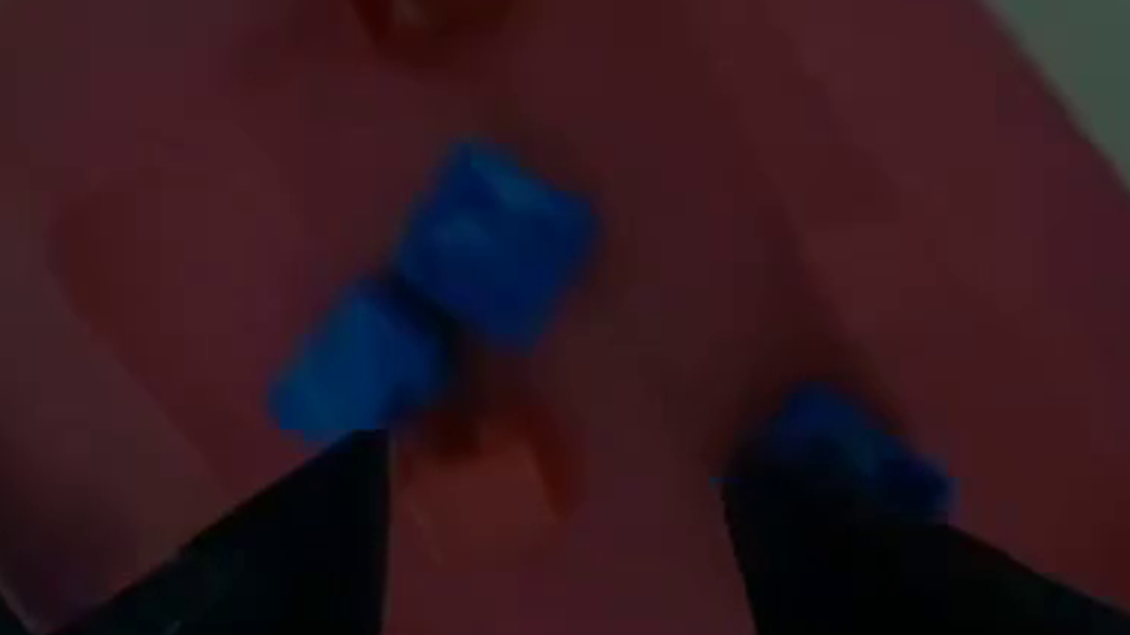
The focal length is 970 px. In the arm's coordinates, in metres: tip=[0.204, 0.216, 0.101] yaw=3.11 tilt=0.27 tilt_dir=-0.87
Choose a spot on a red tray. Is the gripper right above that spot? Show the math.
Red tray: pixel (1009, 237)
Spot straight below the gripper: (617, 308)
Gap right in the image ≈ 0.081 m
Gap up in the image ≈ 0.017 m
Image right, in the arm's axes = (cos(yaw), sin(yaw)) = (cos(3.11), sin(3.11)) = (-1.000, 0.032)
Image up, in the arm's axes = (-sin(yaw), cos(yaw)) = (-0.032, -1.000)
Move = gap right × image right + gap up × image up = 0.081 × (-1.000, 0.032) + 0.017 × (-0.032, -1.000) = (-0.082, -0.014) m
New position = tip + move = (0.204, 0.216) + (-0.082, -0.014) = (0.122, 0.202) m
Length of the move = √((-0.082)² + (-0.014)²) = 0.083 m
Lined up (within 0.02 m)? 0.083 ≥ 0.02, so no
